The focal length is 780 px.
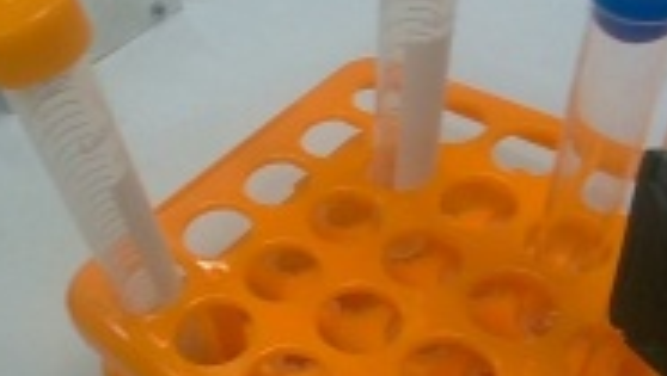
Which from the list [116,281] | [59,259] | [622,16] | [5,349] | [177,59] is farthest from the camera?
[177,59]

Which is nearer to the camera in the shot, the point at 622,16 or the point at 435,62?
the point at 622,16

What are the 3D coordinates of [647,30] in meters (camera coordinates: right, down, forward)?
(0.046, -0.024, 0.127)

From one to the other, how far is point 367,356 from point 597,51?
0.072 metres

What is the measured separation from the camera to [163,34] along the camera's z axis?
35.9cm

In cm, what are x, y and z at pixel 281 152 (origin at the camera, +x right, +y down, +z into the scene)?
(-1.5, -1.0, 21.3)

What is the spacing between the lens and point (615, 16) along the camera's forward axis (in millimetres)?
128

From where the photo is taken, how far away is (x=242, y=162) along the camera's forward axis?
211 mm

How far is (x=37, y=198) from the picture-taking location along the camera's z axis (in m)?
0.282

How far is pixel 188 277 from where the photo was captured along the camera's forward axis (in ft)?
0.599

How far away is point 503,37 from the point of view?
1.086 feet

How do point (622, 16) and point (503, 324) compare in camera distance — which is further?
point (503, 324)

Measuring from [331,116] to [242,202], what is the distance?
0.136 ft

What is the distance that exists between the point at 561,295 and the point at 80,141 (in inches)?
4.07

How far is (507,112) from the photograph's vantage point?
21.9 centimetres

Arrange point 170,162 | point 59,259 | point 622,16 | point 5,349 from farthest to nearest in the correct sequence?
point 170,162 > point 59,259 > point 5,349 > point 622,16

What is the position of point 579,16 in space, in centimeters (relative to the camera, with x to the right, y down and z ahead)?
(9.7, -7.0, 33.7)

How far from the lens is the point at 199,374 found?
16.2 centimetres

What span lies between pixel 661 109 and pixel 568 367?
15.7cm

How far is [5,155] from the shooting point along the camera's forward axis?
0.994ft

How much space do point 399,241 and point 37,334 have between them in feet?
0.399

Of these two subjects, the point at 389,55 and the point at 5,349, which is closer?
the point at 389,55

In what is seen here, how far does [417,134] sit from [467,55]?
145 millimetres
